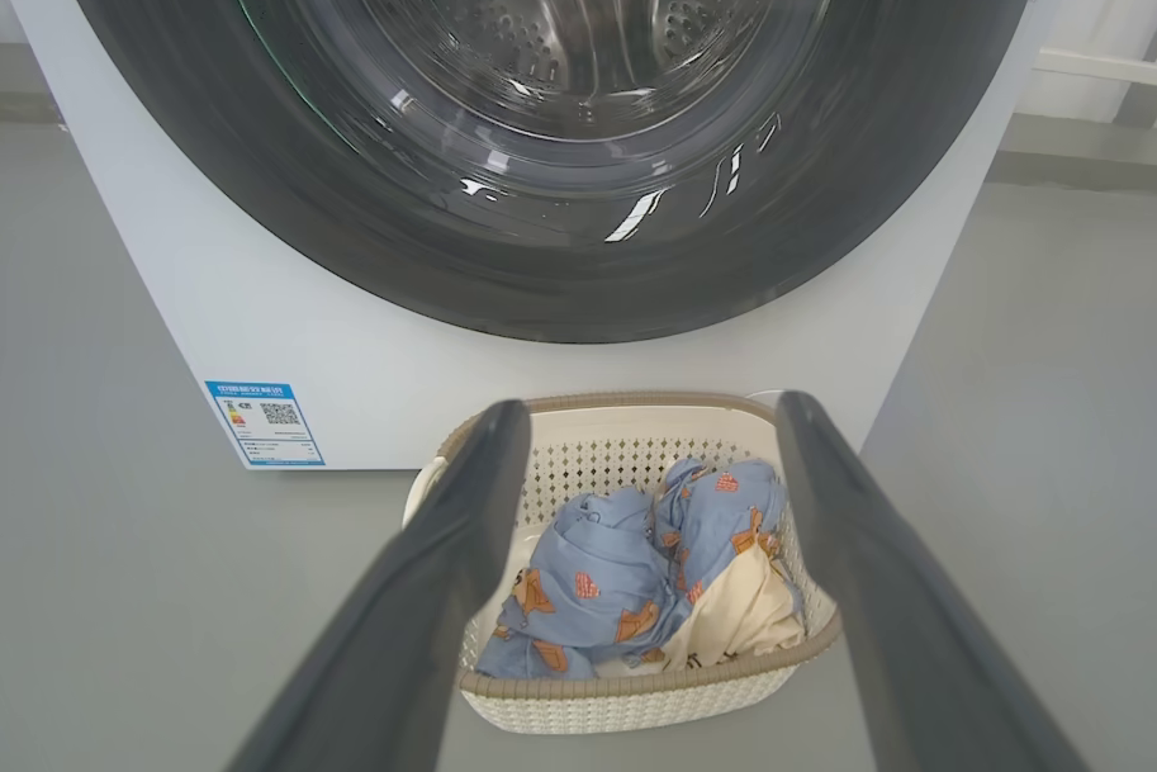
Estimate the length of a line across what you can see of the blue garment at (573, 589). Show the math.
Actual span ≈ 13.0 cm
Edge pixels: (500, 616), (665, 557)
Span in pixels = √((665 - 500)² + (616 - 557)²) = 175 px
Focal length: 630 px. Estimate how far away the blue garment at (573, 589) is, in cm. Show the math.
Depth = focal length × actual span / span in pixels = 630 × 13.0 / 175 = 46.8 cm
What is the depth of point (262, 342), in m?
0.455
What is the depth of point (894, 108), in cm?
34.9
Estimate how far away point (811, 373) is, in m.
0.532
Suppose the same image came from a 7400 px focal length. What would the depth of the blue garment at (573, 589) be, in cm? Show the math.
Depth = focal length × actual span / span in pixels = 7400 × 13.0 / 175 = 549.7 cm
